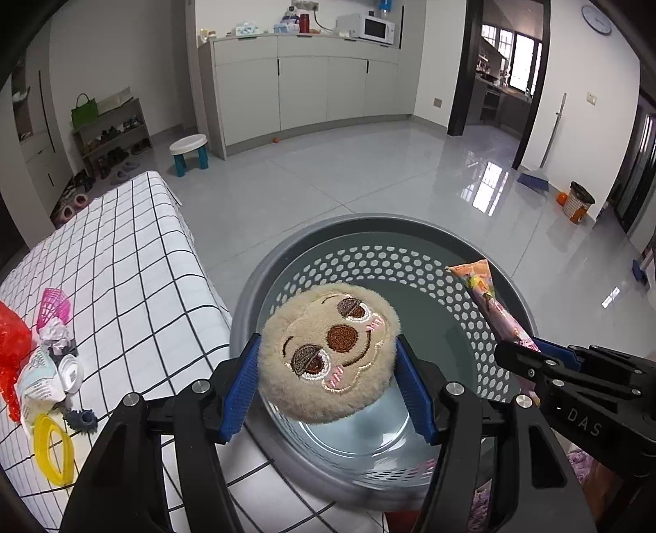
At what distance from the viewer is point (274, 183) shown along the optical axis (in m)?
1.209

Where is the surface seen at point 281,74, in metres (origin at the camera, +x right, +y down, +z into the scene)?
(-0.306, -1.297, 1.223)

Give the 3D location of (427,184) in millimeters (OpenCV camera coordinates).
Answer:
(551, -503, 1261)

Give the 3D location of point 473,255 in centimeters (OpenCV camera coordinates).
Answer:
(15.3, -2.1, 23.4)

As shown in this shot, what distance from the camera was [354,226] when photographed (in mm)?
251

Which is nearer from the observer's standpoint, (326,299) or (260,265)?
(326,299)

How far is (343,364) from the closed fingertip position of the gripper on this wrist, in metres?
0.033

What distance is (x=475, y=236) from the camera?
3.218 feet

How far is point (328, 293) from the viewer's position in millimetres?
123

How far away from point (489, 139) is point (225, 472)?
349.2 centimetres

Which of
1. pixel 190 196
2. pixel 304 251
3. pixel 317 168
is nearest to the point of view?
pixel 304 251

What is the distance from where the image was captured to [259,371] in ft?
0.331

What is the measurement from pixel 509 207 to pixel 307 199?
120.6 centimetres

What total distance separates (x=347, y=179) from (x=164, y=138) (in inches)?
88.79

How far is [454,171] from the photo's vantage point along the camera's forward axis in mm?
1435

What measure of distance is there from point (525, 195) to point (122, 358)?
6.956 feet

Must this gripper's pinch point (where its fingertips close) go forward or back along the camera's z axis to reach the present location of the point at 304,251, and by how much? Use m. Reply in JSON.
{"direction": "forward", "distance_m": 0.102}

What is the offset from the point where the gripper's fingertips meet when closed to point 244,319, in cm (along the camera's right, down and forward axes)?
(-5.7, -0.4, 3.5)

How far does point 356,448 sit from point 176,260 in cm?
26.4

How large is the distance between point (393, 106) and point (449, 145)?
69.7cm

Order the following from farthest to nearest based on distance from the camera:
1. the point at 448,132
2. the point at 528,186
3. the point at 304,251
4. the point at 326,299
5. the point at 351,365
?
the point at 448,132 > the point at 528,186 > the point at 304,251 > the point at 326,299 > the point at 351,365

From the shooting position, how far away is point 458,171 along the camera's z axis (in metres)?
1.437

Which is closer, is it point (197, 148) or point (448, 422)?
point (448, 422)

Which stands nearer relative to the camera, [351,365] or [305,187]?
[351,365]

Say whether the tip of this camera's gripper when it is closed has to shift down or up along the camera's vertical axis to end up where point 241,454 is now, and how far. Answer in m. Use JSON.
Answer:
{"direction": "down", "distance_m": 0.082}

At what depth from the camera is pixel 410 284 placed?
0.304 meters

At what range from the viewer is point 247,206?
1075 mm
